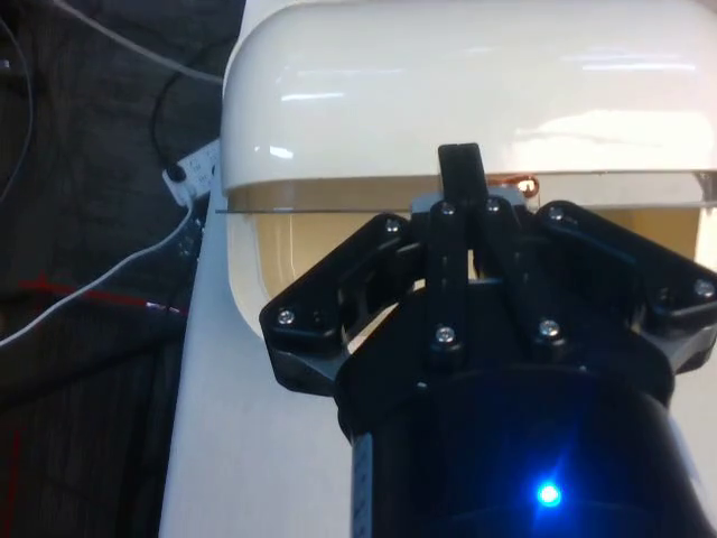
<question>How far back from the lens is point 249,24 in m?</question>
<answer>About 0.59 meters</answer>
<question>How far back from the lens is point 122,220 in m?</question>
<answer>About 1.49 meters</answer>
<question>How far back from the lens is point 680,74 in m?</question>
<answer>About 0.36 meters</answer>
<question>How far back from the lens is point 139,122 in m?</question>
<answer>About 1.48 meters</answer>
